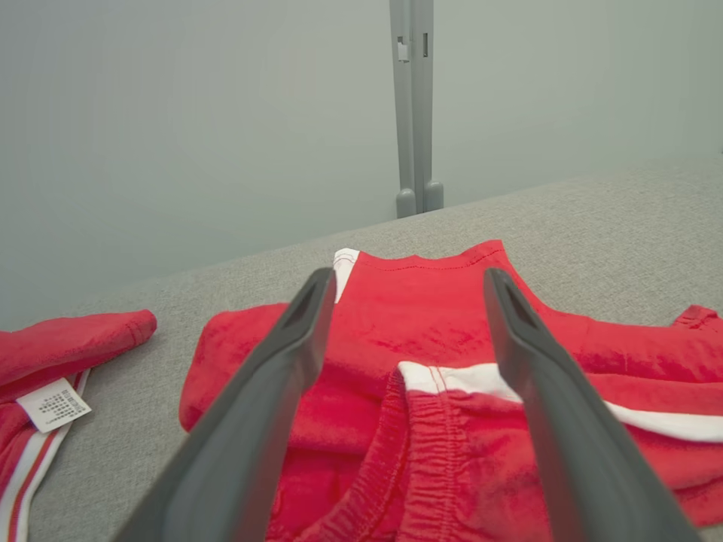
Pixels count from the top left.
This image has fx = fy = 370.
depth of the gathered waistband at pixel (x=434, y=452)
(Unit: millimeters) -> 134
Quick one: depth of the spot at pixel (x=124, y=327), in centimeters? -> 25.6
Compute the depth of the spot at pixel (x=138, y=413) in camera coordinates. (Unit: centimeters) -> 23.8
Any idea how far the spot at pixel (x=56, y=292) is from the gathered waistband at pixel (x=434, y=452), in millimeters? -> 732
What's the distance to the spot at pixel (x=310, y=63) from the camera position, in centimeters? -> 54.8
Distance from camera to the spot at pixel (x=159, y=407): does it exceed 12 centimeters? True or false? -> True.
